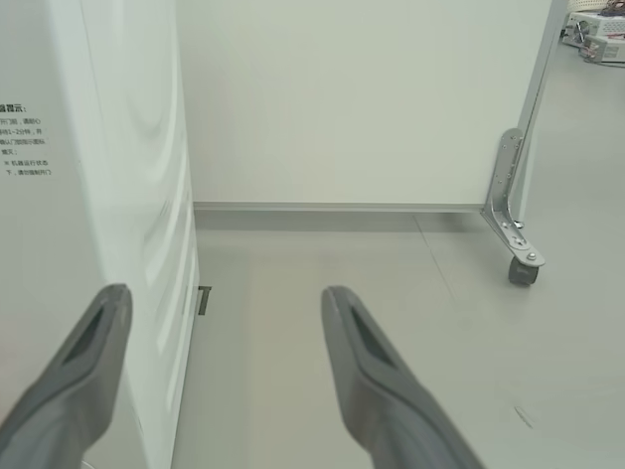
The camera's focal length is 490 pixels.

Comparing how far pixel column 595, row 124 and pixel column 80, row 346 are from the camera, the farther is pixel column 595, row 124.
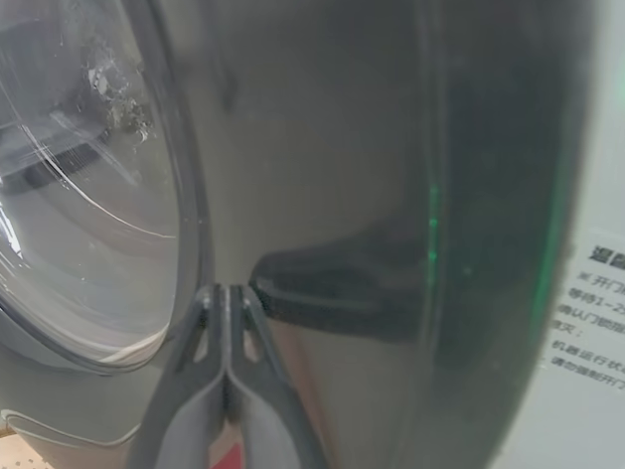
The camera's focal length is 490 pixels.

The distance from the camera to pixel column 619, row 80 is 105 millimetres.
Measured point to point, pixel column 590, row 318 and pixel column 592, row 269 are 14 millimetres apart.
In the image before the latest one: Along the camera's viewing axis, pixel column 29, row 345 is 328 millimetres out.
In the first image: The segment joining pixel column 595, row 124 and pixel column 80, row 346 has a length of 1874 millimetres.
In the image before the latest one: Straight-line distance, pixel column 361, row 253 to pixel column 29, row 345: 711 millimetres.
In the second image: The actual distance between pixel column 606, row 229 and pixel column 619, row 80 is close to 32 millimetres.
